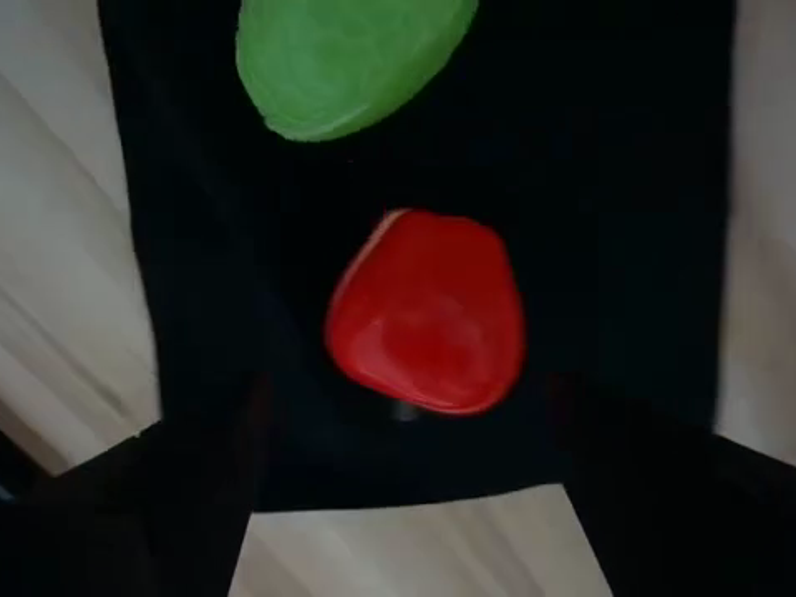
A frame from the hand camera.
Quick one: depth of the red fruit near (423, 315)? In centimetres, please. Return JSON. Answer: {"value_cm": 13.7}
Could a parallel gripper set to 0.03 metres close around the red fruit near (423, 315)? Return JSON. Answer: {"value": false}
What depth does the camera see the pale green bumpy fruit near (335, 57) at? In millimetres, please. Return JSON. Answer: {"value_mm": 109}
